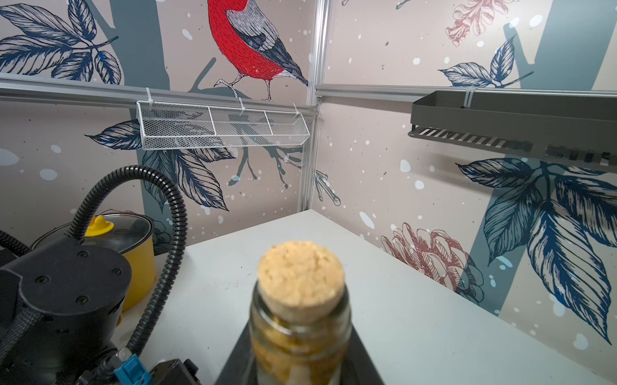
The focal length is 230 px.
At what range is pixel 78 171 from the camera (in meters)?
0.47

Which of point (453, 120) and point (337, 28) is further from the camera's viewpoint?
point (337, 28)

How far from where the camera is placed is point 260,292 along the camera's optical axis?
0.06m

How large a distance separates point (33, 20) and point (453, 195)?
899 millimetres

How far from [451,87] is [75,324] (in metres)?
0.70

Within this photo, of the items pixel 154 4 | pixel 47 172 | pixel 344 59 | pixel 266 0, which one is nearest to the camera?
pixel 47 172

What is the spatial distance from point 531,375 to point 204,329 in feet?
1.84

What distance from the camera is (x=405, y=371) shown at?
386 mm

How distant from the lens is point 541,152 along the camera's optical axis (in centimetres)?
34.7

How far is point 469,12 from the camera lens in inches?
20.11

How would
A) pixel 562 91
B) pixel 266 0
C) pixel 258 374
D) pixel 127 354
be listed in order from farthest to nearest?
pixel 266 0 > pixel 562 91 > pixel 127 354 > pixel 258 374

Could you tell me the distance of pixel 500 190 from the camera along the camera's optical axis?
0.52 meters

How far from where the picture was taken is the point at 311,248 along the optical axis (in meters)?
0.07

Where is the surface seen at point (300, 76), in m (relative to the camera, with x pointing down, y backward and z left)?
(-0.362, -0.776, 0.031)

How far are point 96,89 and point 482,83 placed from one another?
0.78 meters

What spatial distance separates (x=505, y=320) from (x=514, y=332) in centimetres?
5.5

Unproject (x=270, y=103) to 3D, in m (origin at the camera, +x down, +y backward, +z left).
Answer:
(-0.245, -0.680, 0.116)

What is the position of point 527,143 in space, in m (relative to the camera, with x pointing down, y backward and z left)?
(-0.066, -0.354, -0.319)

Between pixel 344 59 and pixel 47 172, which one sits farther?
pixel 344 59

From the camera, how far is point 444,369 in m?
0.40

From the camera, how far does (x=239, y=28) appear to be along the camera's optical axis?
0.61 m

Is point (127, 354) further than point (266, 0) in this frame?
No

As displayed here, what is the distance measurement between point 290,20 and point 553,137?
67.8 centimetres
